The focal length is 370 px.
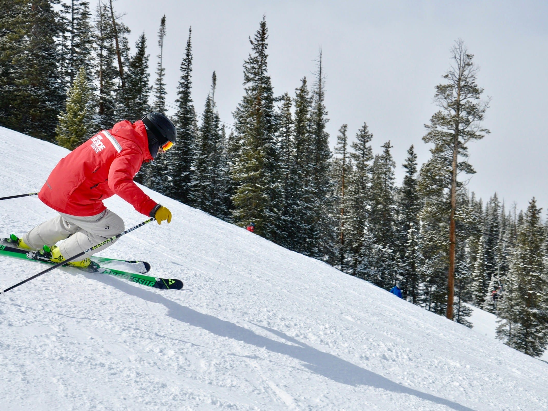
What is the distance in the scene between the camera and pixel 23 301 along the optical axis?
276 cm

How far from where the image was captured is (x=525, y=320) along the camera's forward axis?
32292 mm

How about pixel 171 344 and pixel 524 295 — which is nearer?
pixel 171 344

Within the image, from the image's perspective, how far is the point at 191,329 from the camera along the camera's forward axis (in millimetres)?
3198

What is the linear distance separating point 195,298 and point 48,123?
103 ft

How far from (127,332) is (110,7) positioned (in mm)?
35356

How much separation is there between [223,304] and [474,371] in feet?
11.1

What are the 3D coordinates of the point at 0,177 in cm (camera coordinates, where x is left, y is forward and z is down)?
(513, 676, -52)

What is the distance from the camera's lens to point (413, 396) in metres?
3.36

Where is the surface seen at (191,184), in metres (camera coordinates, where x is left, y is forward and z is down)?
(7.23, 32.04, -1.84)

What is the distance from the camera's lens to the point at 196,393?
2347 mm

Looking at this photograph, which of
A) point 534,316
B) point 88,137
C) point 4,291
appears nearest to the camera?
point 4,291

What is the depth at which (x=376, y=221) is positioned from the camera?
117ft

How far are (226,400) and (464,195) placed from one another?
21287 millimetres

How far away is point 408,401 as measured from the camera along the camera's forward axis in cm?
322

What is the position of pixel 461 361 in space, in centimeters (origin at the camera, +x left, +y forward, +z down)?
(-253, 506, 211)

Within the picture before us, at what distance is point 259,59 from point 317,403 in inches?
1072

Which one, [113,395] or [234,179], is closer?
[113,395]

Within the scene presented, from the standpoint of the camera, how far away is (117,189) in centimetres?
280

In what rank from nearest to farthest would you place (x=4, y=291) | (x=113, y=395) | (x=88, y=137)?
1. (x=113, y=395)
2. (x=4, y=291)
3. (x=88, y=137)

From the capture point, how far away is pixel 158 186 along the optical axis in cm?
3260

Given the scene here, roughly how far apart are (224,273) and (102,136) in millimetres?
2969

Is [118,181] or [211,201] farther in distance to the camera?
[211,201]
